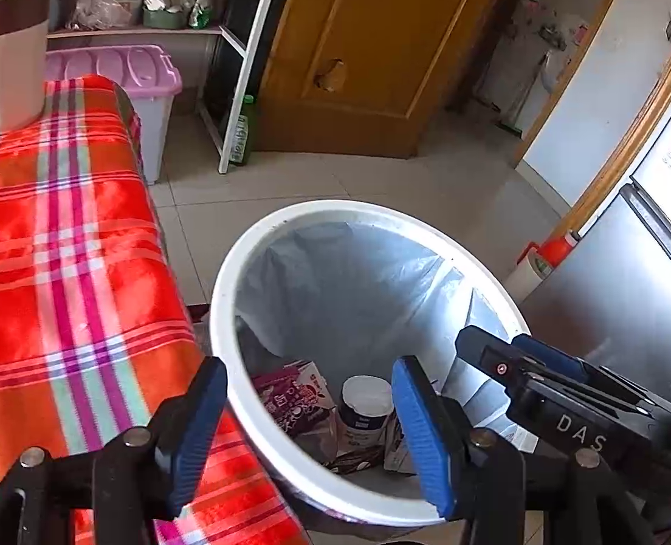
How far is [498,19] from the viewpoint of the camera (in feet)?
7.263

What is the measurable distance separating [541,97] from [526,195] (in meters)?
1.671

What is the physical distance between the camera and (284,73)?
41.63 inches

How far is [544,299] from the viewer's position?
69.0 centimetres

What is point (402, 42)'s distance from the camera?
1131mm

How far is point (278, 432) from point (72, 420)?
96mm

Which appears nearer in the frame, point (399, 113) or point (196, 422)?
point (196, 422)

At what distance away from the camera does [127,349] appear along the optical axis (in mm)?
159

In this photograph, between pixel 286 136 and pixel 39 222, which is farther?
pixel 286 136

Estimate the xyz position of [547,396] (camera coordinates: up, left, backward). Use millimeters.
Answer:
(-45, -78, -116)

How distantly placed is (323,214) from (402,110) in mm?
1298

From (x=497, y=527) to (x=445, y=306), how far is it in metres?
0.285

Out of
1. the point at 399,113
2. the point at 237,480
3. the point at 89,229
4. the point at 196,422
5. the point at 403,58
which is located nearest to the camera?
the point at 196,422

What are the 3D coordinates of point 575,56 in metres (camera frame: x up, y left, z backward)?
(1.328, -1.540, -1.695)

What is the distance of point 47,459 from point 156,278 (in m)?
0.141

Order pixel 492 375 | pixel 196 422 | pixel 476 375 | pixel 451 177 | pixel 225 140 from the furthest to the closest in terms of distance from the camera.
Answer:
pixel 451 177
pixel 225 140
pixel 476 375
pixel 492 375
pixel 196 422

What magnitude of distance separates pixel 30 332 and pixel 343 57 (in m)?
1.226

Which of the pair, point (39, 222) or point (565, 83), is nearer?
point (39, 222)

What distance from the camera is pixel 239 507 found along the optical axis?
0.133 meters

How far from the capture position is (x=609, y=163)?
35.80 inches

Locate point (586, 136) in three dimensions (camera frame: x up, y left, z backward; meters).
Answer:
(0.839, -1.603, -1.857)

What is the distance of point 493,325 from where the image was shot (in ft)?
0.980

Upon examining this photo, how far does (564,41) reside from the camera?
2523mm
